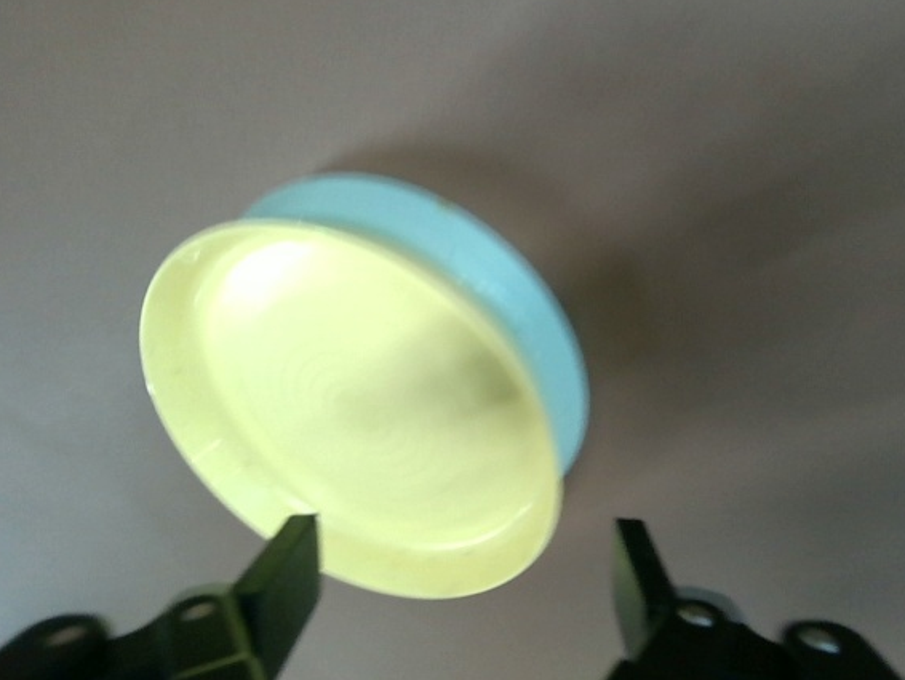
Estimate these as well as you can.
My fingers vs the yellow plate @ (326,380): how far apart, left to right?
A: left by 6.0 cm B: right by 6.0 cm
A
How far ahead, along the approach direction, is the yellow plate from the gripper fingers?
A: 4.6 cm B: 8.0 cm C: 2.6 cm D: 1.5 cm
B
Looking at the wrist feed, should the fingers be moved up or down to point at the yellow plate?
A: up B: down
A
